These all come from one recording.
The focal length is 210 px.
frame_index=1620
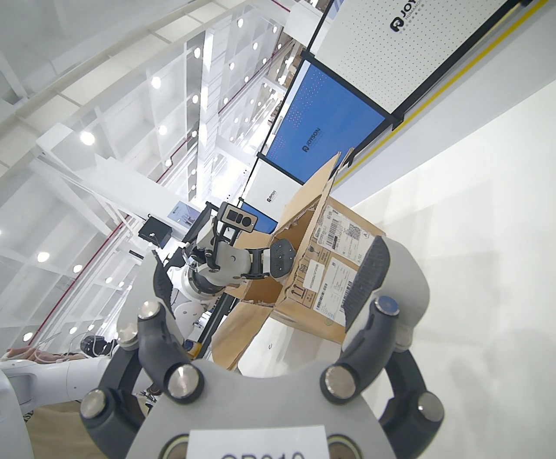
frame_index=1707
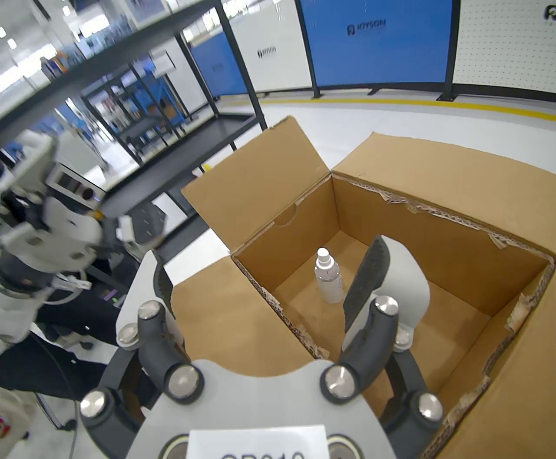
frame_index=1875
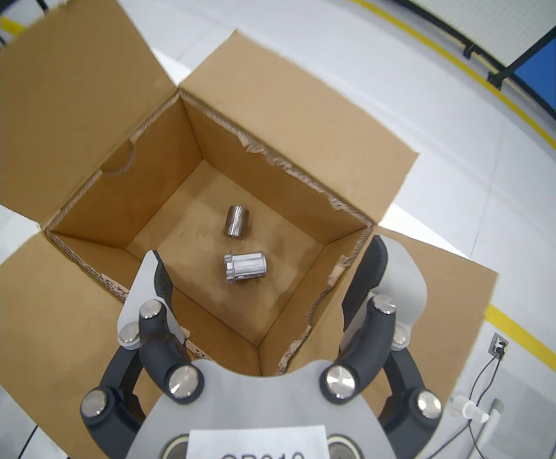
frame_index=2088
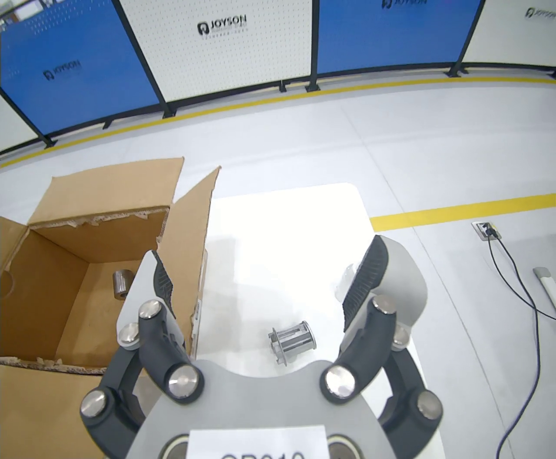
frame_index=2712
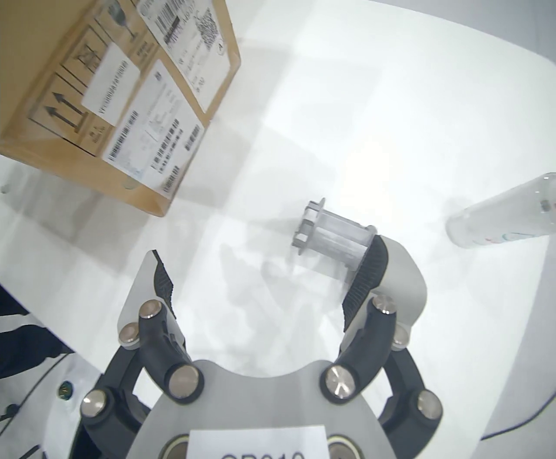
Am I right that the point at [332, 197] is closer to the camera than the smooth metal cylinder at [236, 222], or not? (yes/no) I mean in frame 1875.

yes

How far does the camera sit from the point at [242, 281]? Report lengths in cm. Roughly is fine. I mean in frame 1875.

37

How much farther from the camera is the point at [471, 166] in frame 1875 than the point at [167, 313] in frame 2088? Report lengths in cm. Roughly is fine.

118

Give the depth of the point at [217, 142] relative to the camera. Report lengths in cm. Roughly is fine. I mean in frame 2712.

27

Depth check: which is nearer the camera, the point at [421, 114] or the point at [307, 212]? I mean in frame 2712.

point at [307, 212]

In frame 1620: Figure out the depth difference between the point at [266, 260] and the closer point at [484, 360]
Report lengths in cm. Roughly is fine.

12

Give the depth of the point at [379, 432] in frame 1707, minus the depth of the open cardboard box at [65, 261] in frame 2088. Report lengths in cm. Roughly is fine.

-38

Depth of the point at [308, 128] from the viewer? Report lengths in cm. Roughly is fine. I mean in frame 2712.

25

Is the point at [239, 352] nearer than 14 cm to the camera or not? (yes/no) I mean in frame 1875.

no

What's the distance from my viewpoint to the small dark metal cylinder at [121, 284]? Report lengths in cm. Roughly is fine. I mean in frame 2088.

41

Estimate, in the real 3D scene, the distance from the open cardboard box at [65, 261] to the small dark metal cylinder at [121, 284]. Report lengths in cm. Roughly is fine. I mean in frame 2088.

15

